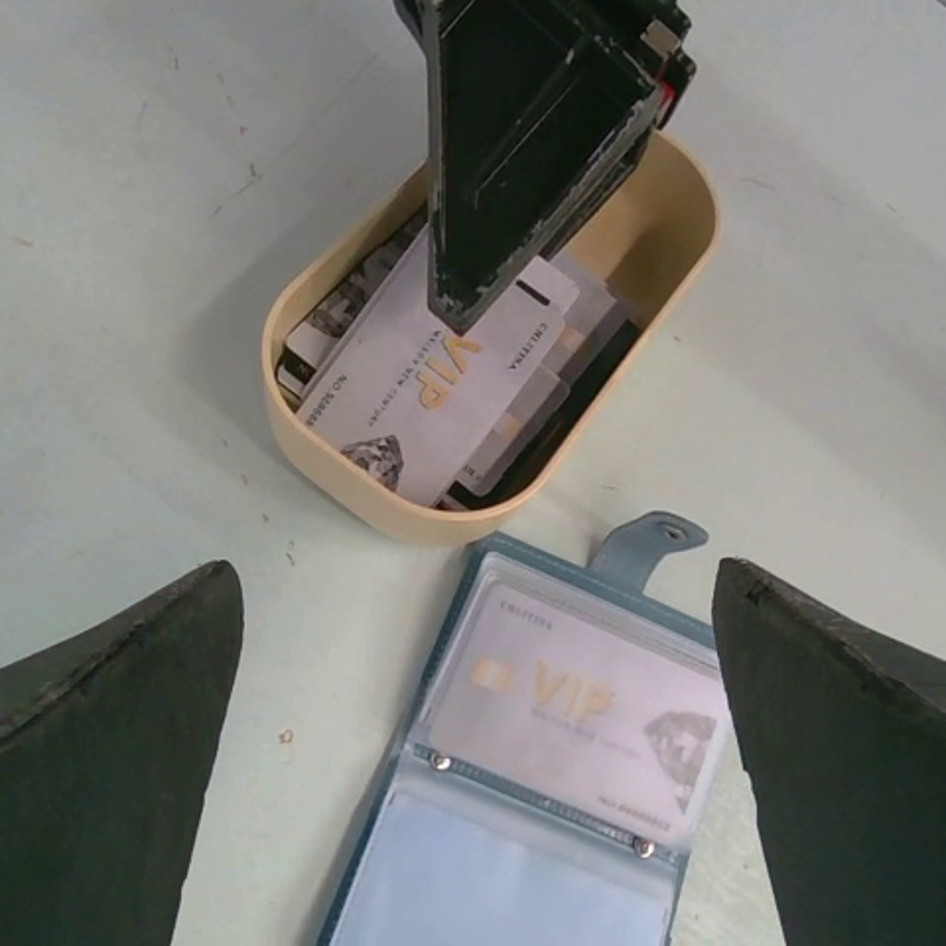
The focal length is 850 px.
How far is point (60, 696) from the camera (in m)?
0.087
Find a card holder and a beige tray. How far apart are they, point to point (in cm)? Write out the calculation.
Card holder: pixel (564, 734), depth ≈ 26.6 cm
Beige tray: pixel (645, 237), depth ≈ 34.8 cm
Gap in the image plane ≈ 18.4 cm
Depth gap = 34.8 − 26.6 = 8.2 cm
Straight-line distance = √(gap in the image plane² + depth gap²) = √(18.4² + 8.2²) = 20.1 cm
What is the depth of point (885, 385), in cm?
36.7
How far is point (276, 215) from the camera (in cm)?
32.5
